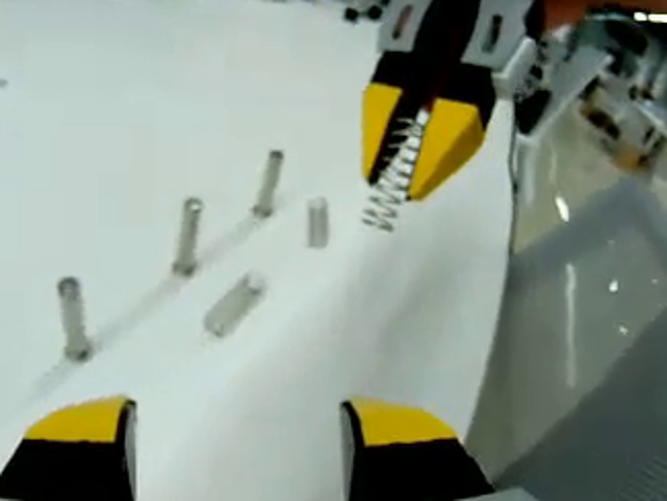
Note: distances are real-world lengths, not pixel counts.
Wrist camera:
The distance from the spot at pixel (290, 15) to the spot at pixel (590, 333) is 1103 mm.
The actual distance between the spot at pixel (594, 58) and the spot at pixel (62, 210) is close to 1365 mm.
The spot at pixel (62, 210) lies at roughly 282 mm from the camera.
